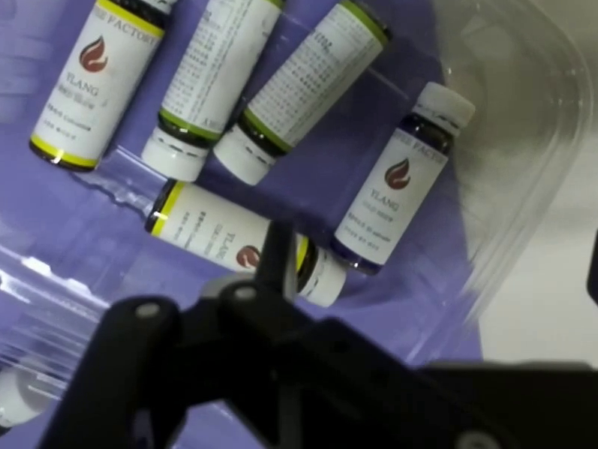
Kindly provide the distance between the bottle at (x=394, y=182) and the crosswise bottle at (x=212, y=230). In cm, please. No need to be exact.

about 7 cm

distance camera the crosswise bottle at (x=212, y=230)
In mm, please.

about 205 mm

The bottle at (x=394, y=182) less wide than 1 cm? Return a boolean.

false

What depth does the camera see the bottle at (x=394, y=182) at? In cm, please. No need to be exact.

about 21 cm

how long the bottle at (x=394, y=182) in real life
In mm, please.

about 79 mm

